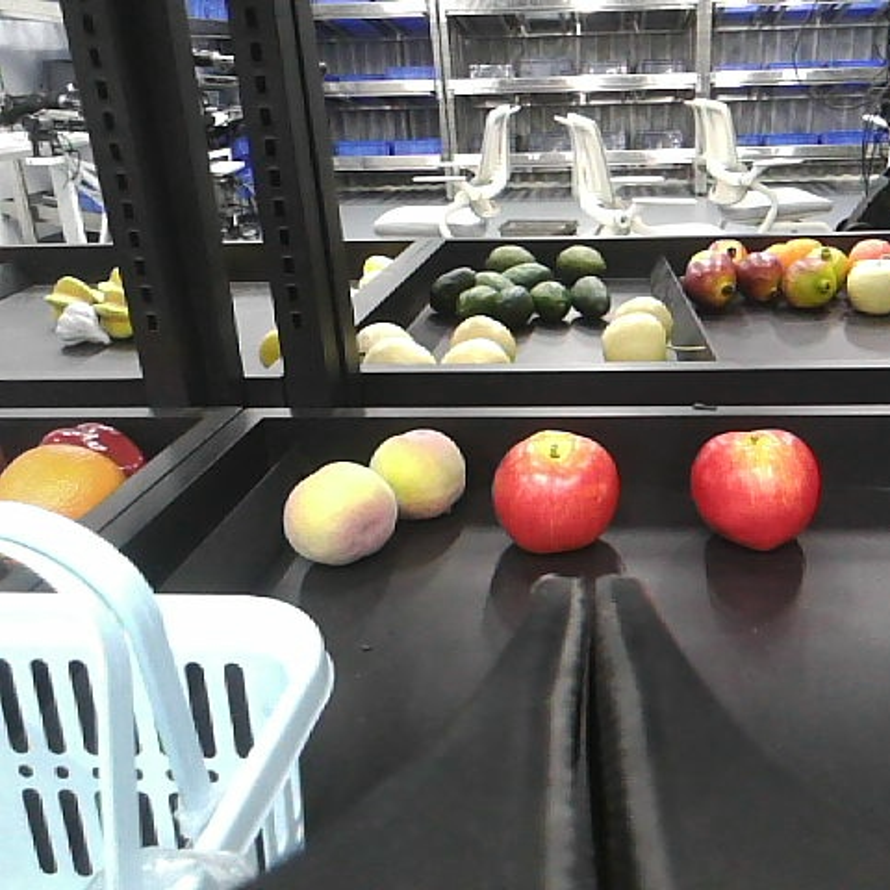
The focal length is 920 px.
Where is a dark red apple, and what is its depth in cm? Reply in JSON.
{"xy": [759, 477], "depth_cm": 67.4}
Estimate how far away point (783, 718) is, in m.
0.527
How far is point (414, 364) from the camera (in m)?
0.924
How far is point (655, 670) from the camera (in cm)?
9.2
